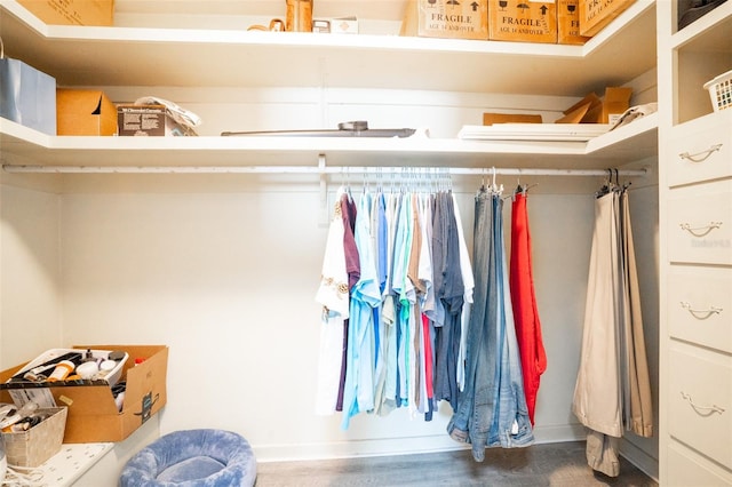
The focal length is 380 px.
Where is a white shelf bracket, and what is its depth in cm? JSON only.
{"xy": [323, 192], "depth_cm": 164.6}
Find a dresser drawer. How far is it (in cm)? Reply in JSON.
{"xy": [701, 401], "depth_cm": 100.4}
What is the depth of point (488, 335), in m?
1.349
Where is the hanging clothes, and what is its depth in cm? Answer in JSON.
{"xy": [611, 338], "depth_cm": 142.6}
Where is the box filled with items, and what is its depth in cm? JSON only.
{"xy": [149, 121], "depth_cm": 134.2}
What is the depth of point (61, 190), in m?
1.640
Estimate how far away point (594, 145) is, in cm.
138.1
